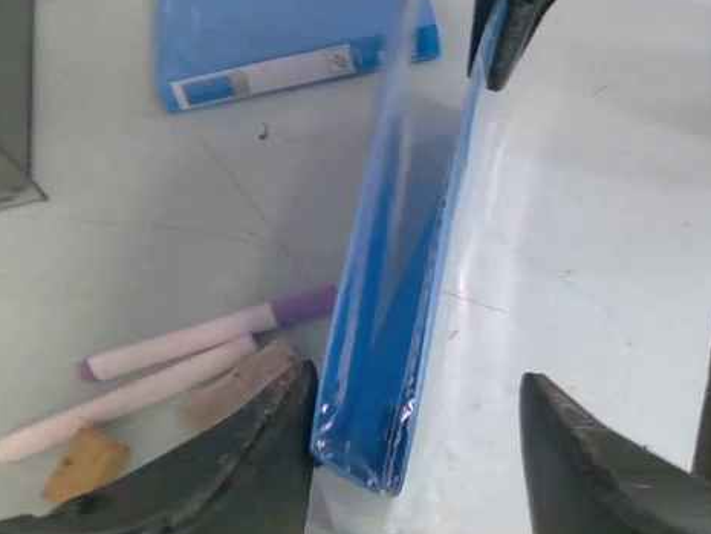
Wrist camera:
Q: Is the gap between the fingertips and the small brown block at (x=222, y=393) smaller than 0.08 m? Return a boolean.
A: False
Q: Are the gripper and the blue plastic folder at (x=277, y=8) aligned to within 0.05 m? Return a boolean.
A: False
Q: What's the along-axis gap between the gripper tips and the blue plastic folder at (x=277, y=8)? (Unit: metres)
A: Approximately 0.301 m
